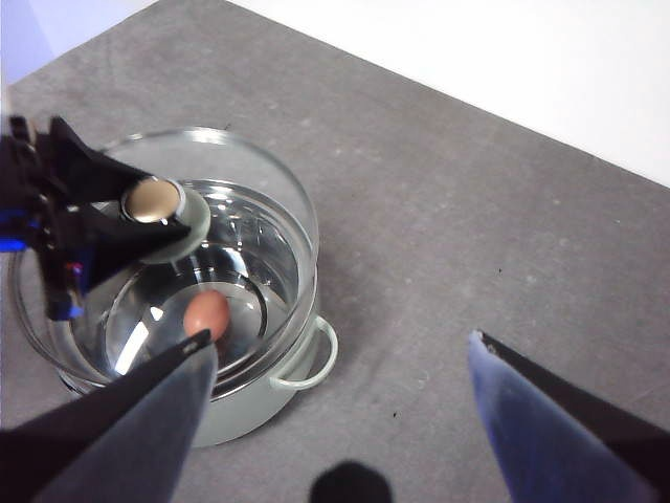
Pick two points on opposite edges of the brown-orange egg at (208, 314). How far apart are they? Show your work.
Real span ≈ 4.3 cm
Edges: (185, 310), (229, 318)
Apparent span = √((229 - 185)² + (318 - 310)²) = 45 px
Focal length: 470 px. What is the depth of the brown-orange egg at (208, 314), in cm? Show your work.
Depth = focal length · real span / apparent span = 470 · 4.3 / 45 = 44.9 cm
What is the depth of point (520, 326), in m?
0.565
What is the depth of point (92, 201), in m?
0.372
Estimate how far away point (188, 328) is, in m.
0.457
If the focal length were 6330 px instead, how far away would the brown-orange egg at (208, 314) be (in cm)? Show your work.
Depth = focal length · real span / apparent span = 6330 · 4.3 / 45 = 604.9 cm
